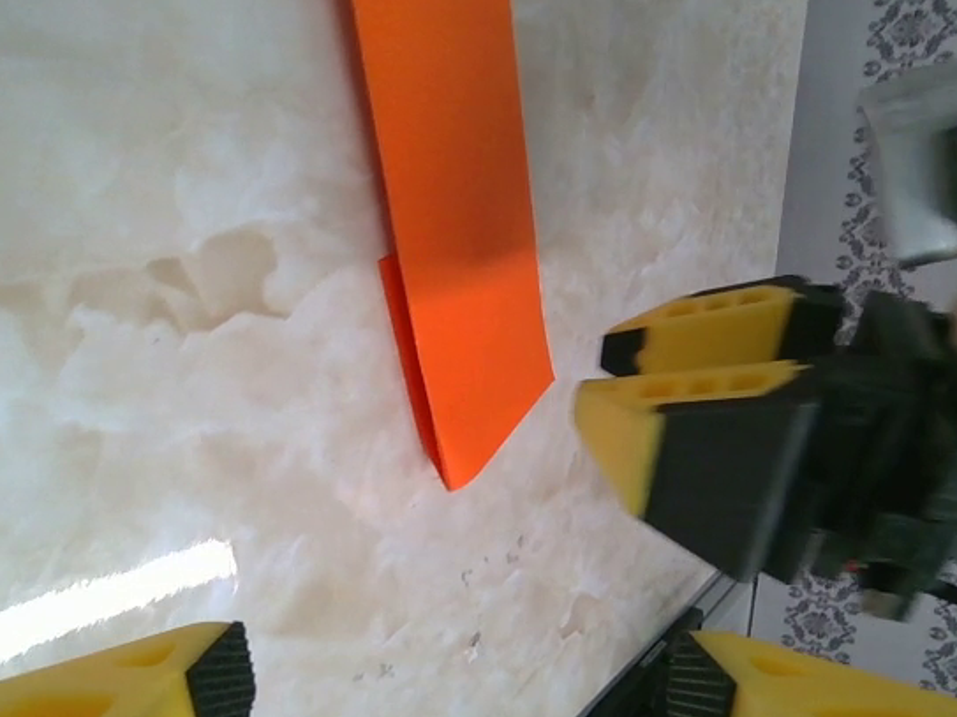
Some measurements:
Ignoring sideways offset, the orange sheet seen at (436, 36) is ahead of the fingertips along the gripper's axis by 204 mm.
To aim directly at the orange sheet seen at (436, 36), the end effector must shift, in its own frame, up.
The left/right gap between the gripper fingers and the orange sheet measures 10 mm left.
